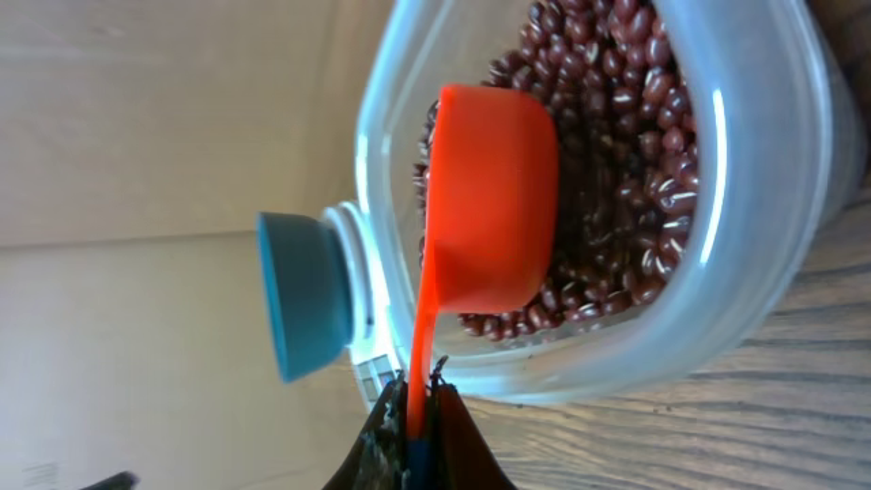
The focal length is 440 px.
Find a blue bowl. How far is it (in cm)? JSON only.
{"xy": [297, 242], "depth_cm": 37.5}
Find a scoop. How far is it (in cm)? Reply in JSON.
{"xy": [494, 168], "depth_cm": 9.9}
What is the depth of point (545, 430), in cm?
22.3
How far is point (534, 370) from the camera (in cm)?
10.0
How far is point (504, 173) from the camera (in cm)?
9.9
